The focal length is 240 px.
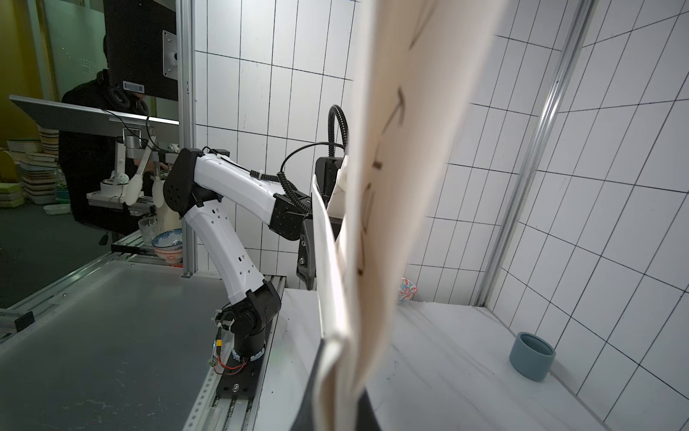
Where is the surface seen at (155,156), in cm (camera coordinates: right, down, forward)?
(-57.3, -17.6, 76.9)

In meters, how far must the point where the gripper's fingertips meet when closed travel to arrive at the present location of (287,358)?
0.50

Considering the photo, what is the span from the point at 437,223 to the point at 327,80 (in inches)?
20.72

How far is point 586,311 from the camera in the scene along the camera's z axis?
1.855 feet

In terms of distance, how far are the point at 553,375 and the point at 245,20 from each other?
1124 millimetres

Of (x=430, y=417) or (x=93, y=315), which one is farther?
(x=93, y=315)

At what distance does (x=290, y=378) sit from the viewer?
486mm

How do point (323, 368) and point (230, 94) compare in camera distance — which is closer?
point (323, 368)

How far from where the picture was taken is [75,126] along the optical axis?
2.349 ft

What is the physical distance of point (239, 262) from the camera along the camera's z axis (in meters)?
0.47

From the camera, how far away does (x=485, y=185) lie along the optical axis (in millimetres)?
764

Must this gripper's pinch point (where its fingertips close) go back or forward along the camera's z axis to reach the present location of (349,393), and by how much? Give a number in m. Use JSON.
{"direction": "back", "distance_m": 0.028}

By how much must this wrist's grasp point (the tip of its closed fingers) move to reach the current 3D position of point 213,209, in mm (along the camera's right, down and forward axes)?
(-235, -61, 371)

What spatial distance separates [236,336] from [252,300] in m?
0.10

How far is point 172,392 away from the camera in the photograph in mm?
424

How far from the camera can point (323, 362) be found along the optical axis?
7.9 cm

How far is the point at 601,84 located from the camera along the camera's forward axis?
1.928 ft

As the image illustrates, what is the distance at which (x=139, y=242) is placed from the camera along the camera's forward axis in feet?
2.80

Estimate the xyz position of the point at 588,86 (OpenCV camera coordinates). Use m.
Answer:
(0.649, -0.308, 0.614)

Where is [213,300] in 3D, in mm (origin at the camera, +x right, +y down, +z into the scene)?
(-330, 215, 658)

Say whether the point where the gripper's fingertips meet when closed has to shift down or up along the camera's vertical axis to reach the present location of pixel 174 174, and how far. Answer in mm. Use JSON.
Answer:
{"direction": "up", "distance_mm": 121}

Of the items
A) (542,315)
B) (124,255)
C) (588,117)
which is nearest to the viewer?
(588,117)

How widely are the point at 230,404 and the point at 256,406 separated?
0.151ft

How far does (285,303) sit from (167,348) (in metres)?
0.28

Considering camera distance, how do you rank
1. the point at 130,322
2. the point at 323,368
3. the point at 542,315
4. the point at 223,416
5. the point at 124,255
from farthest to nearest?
the point at 124,255, the point at 542,315, the point at 130,322, the point at 223,416, the point at 323,368

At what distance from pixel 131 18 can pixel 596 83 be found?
1178 mm

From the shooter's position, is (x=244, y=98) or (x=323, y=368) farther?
(x=244, y=98)
